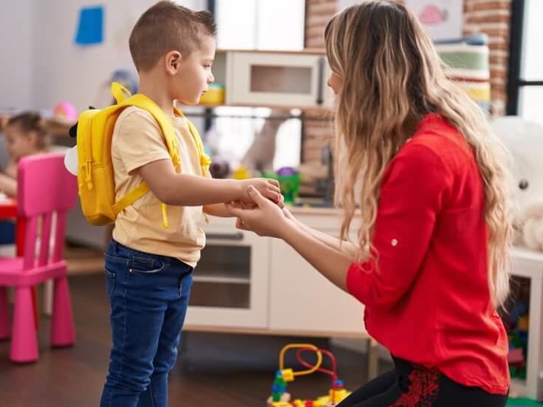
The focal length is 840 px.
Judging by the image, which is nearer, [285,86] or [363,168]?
[363,168]

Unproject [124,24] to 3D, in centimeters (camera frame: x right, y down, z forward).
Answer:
(-91, -111, 524)

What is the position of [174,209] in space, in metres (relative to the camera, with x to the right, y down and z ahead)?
(-0.22, 0.01, 1.88)

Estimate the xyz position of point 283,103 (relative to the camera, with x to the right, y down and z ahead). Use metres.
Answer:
(0.05, -0.39, 3.30)

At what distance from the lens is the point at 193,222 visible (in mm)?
1930

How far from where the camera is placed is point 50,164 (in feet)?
11.0

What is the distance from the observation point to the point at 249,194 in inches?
67.2

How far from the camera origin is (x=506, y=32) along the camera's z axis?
11.0 feet

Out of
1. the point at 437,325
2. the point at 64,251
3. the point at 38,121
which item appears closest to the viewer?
the point at 437,325

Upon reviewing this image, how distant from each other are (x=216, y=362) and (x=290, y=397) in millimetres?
522

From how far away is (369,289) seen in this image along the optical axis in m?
1.44

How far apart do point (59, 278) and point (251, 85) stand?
3.64ft

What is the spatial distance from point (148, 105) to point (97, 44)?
12.7ft

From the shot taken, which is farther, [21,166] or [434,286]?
[21,166]

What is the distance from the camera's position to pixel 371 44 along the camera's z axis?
1.46m

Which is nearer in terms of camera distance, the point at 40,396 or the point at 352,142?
the point at 352,142

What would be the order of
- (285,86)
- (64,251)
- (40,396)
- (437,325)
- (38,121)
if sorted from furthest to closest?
(64,251) > (38,121) > (285,86) > (40,396) > (437,325)

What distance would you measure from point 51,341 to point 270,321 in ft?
3.07

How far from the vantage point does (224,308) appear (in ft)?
10.6

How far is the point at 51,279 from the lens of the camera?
357 centimetres

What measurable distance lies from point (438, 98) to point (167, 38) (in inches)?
25.6

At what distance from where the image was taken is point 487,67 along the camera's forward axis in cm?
315

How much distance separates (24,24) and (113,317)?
196 inches
